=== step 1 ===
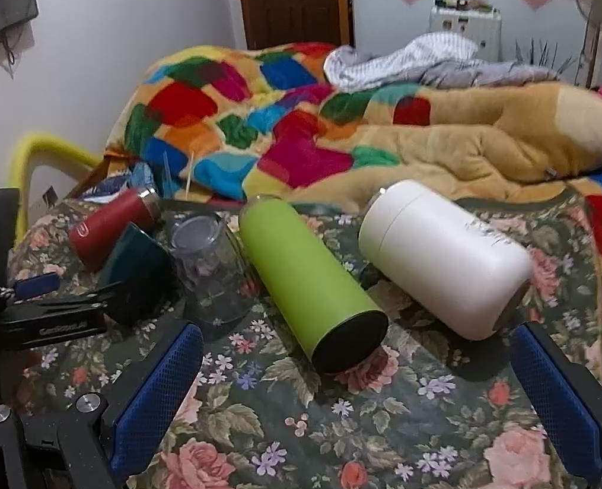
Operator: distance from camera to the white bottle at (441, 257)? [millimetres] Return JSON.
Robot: {"answer_mm": 247}
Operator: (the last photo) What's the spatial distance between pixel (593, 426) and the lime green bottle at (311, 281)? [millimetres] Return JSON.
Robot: {"answer_mm": 221}
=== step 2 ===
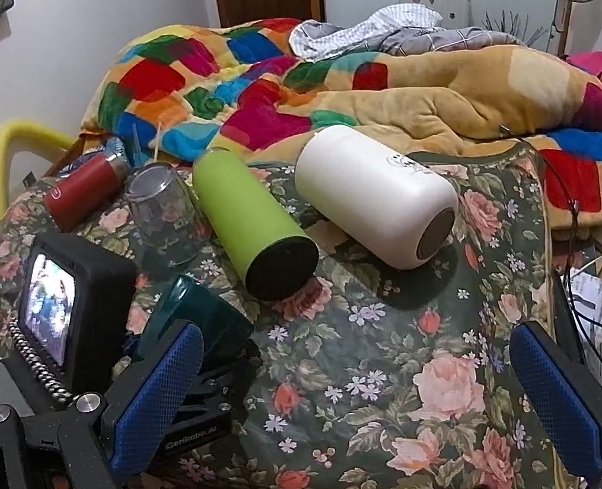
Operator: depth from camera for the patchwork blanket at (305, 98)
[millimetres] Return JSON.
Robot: {"answer_mm": 729}
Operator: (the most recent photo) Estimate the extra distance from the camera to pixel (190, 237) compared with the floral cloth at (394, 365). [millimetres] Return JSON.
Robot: {"answer_mm": 94}
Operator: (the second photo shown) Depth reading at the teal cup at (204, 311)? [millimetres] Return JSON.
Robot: {"answer_mm": 224}
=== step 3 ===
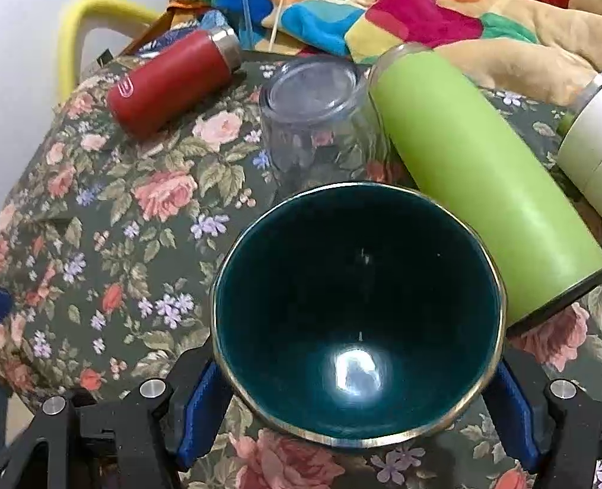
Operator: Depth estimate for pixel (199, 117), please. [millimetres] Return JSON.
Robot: {"answer_mm": 305}
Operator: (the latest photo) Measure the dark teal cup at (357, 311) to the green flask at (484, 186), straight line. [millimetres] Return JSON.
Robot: {"answer_mm": 80}
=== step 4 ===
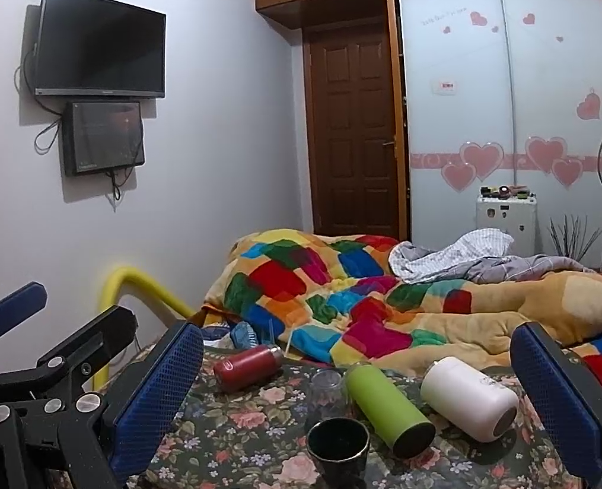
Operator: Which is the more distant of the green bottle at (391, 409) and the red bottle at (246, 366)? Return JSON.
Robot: {"answer": "red bottle"}
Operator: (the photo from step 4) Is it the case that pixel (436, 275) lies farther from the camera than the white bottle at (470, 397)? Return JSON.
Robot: {"answer": true}
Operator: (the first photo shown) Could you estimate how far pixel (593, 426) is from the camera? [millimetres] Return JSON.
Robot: {"answer_mm": 57}
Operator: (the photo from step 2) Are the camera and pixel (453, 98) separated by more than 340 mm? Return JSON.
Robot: {"answer": true}
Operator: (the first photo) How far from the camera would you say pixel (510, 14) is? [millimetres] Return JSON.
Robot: {"answer_mm": 1489}
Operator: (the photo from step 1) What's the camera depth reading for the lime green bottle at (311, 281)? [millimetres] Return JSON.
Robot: {"answer_mm": 269}
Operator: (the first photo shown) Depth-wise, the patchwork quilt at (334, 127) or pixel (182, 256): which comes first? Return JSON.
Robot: {"answer": "pixel (182, 256)"}
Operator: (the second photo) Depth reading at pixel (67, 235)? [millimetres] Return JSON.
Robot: {"answer_mm": 173}
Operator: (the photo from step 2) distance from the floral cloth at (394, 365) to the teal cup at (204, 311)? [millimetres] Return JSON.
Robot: {"answer_mm": 139}
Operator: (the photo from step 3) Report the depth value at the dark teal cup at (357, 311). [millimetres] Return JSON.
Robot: {"answer_mm": 129}
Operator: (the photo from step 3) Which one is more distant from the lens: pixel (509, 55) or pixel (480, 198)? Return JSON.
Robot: {"answer": "pixel (509, 55)"}
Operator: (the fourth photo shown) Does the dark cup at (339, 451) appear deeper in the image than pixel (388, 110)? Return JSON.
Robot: {"answer": false}
